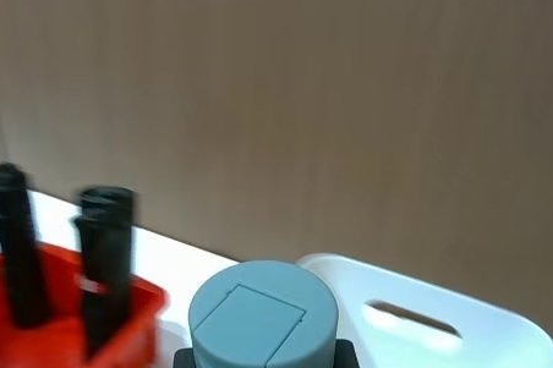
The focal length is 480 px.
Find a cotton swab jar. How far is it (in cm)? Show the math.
Position in the image: (262, 318)
Endpoints: (197, 367), (333, 355)
Size in pixels = √((333 - 197)² + (367 - 355)²) = 137 px
Real size ≈ 3.9 cm
Distance from the camera = focal length × real size / size in pixels = 480 × 3.9 / 137 = 13.7 cm
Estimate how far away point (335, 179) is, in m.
0.483
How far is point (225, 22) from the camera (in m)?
0.459
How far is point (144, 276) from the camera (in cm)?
55.2
